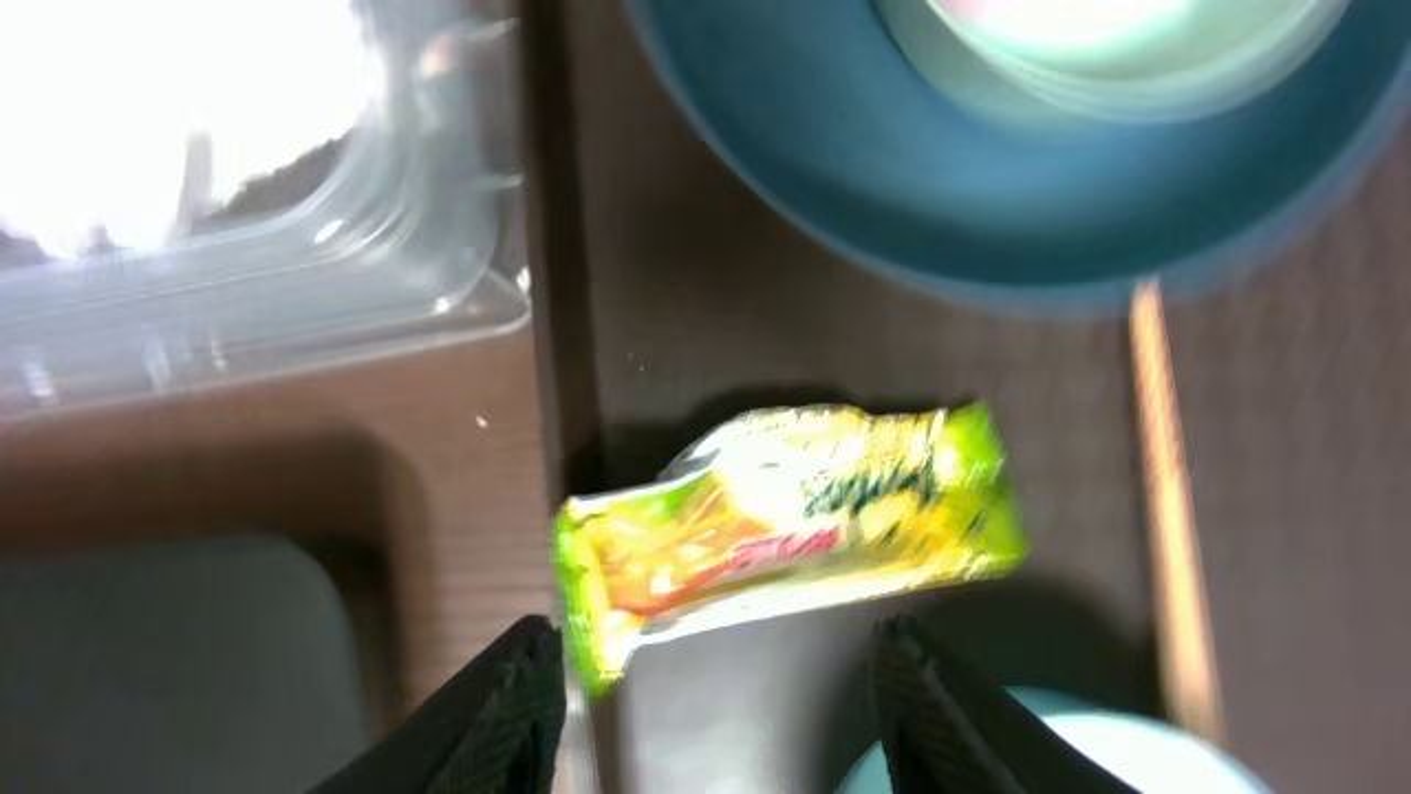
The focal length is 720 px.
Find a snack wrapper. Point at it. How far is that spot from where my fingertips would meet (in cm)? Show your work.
Where the fingertips would meet: at (704, 651), depth ≈ 9.5 cm
Snack wrapper: at (830, 506), depth ≈ 20.3 cm
Ahead = object depth − fingertip depth = 20.3 − 9.5 = 10.8 cm
Right of the fingertips ≈ 3.5 cm
Down from the fingertips ≈ -0.3 cm
Total distance = √(ahead² + right² + down²) = √(10.8² + 3.5² + (-0.3)²) = 11.4 cm
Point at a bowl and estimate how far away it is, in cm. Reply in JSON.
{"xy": [1021, 221], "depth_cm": 19.8}
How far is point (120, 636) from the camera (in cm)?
20.9
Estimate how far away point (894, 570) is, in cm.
20.4
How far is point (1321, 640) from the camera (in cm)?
21.7
